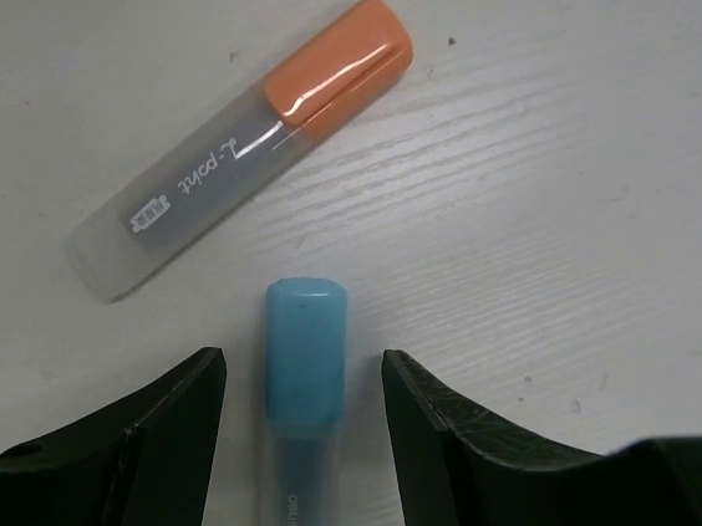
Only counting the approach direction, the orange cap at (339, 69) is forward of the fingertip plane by 54 mm.
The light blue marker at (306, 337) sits 15 mm from the gripper's fingertips.
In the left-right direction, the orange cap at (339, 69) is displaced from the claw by 11 mm right.
